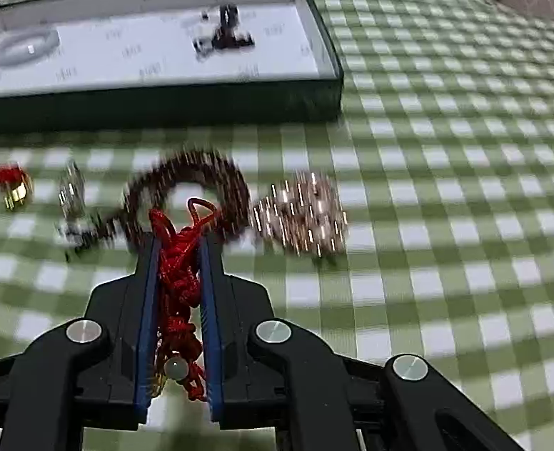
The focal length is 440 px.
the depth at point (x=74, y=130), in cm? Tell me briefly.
Point (x=74, y=130) appears at a camera distance of 26.0 centimeters.

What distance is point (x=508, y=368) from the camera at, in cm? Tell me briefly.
In this image, the depth of point (x=508, y=368) is roughly 16.6 centimeters.

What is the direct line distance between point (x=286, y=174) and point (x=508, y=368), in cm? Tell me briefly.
The vector from point (x=286, y=174) to point (x=508, y=368) has a length of 15.5 centimeters.

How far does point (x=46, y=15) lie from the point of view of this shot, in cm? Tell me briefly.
The range from the camera to point (x=46, y=15) is 37.9 centimeters.

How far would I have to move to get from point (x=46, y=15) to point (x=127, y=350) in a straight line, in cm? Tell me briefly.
In the real scene, point (x=46, y=15) and point (x=127, y=350) are separated by 44.0 centimeters, point to point.

